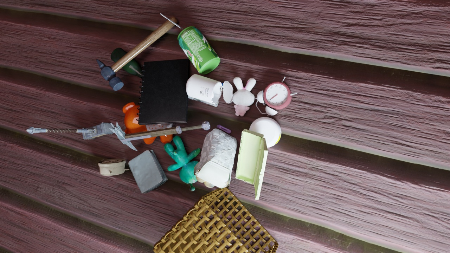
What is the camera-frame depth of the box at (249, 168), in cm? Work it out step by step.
Opposite edges: (264, 138), (255, 199)
Physical span across the line of sight ≈ 18.4 cm
Apparent span = √((264 - 255)² + (199 - 138)²) = 62 px
Focal length ≈ 320 px
Depth = focal length × physical span / apparent span = 320 × 18.4 / 62 = 95.0 cm
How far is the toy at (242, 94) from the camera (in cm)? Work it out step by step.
Opposite edges: (240, 77), (238, 116)
Physical span across the line of sight ≈ 12.3 cm
Apparent span = √((240 - 238)² + (116 - 77)²) = 39 px
Depth = focal length × physical span / apparent span = 320 × 12.3 / 39 = 100.9 cm
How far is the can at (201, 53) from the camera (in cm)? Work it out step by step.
Opposite edges: (182, 29), (212, 70)
Physical span across the line of sight ≈ 16.7 cm
Apparent span = √((212 - 182)² + (70 - 29)²) = 51 px
Depth = focal length × physical span / apparent span = 320 × 16.7 / 51 = 104.8 cm
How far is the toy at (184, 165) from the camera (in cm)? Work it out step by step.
Opposite edges: (176, 135), (192, 191)
Physical span across the line of sight ≈ 19.2 cm
Apparent span = √((192 - 176)² + (191 - 135)²) = 58 px
Depth = focal length × physical span / apparent span = 320 × 19.2 / 58 = 105.9 cm
